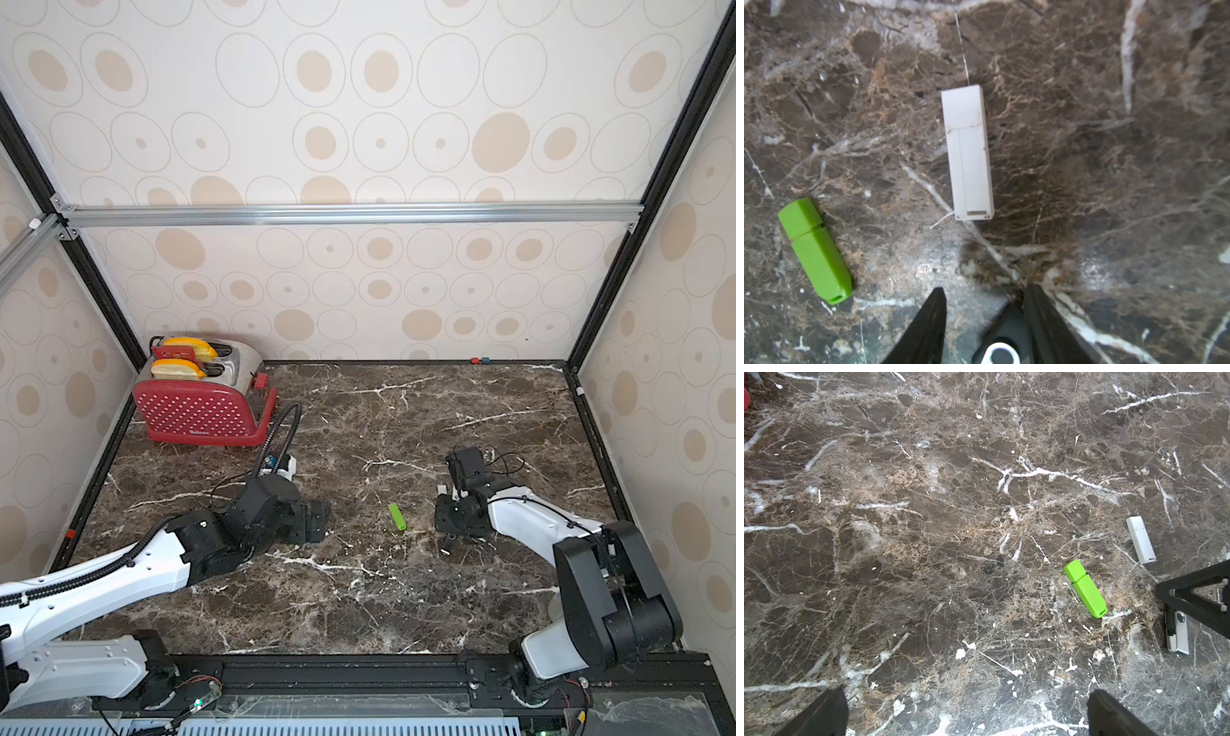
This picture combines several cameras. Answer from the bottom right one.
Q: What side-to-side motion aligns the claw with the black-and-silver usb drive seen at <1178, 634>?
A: 23.9 centimeters to the right
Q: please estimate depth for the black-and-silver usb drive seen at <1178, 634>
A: ~27.2 centimeters
